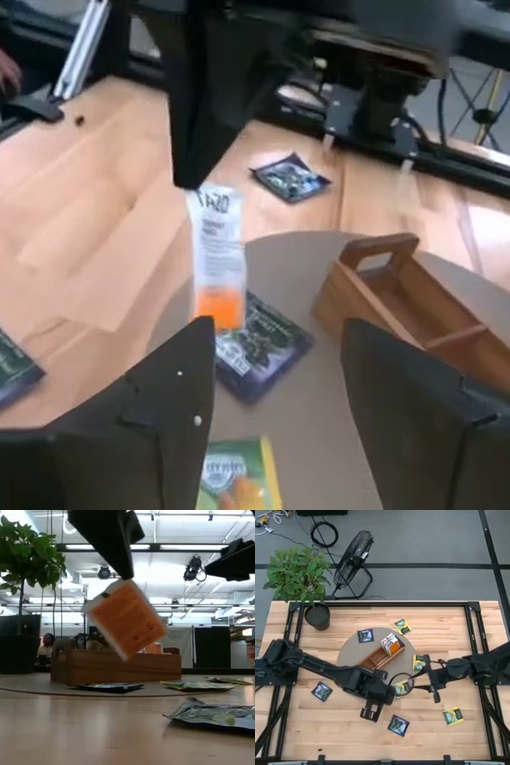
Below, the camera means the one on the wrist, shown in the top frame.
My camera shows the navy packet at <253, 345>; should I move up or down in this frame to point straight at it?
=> down
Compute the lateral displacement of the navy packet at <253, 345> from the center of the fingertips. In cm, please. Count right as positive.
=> -0.3
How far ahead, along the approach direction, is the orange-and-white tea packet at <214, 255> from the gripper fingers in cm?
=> 11.7
